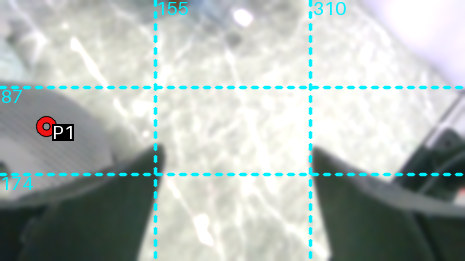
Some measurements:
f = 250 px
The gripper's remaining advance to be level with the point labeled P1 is 5.5 cm.
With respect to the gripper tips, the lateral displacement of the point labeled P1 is 17.3 cm left.
